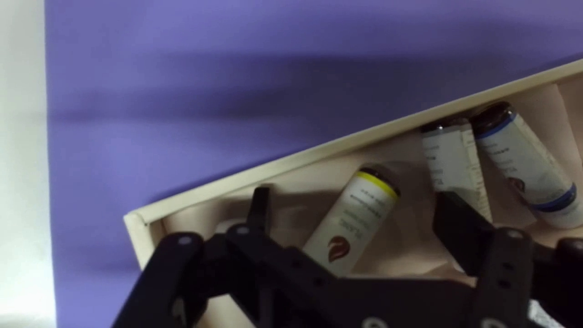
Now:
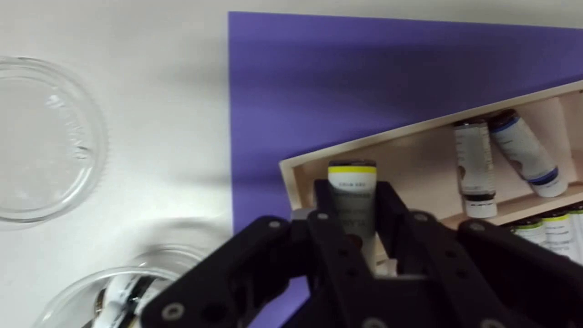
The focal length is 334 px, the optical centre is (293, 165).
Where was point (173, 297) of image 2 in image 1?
on the gripper
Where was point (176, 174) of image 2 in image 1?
out of view
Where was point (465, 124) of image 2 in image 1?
[439, 127]
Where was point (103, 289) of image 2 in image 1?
out of view
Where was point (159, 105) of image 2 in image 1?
out of view
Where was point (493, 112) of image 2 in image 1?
[477, 108]
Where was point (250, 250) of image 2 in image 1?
on the gripper
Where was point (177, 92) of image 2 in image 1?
out of view
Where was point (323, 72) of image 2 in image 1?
[209, 56]
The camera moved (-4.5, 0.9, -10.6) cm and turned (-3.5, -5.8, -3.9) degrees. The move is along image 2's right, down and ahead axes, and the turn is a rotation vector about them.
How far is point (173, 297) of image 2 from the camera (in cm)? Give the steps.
Match in image 1: it moves with the camera, so can't triangulate
Estimated depth ≈ 8.5 cm
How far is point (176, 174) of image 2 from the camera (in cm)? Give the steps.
Match in image 1: out of view, so can't triangulate
Estimated depth ≈ 25.7 cm
